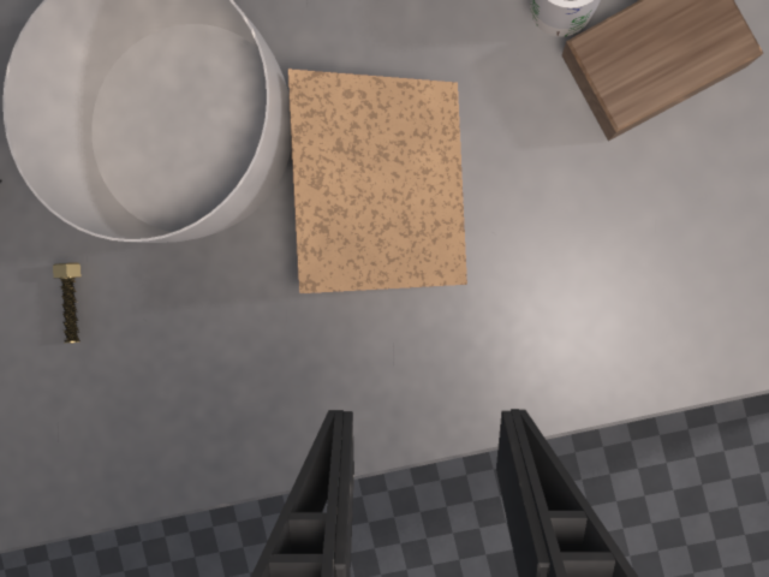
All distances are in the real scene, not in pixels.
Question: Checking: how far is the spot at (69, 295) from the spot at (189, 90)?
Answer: roughly 12 cm

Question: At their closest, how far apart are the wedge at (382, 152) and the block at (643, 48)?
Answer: roughly 5 cm

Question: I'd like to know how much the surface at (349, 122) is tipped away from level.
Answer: roughly 33°

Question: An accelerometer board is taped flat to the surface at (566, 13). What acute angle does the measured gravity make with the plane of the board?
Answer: roughly 0°

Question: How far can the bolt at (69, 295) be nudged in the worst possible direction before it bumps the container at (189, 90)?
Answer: roughly 3 cm

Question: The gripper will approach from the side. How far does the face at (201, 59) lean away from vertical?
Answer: roughly 90°

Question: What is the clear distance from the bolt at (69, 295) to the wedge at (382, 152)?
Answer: roughly 12 cm

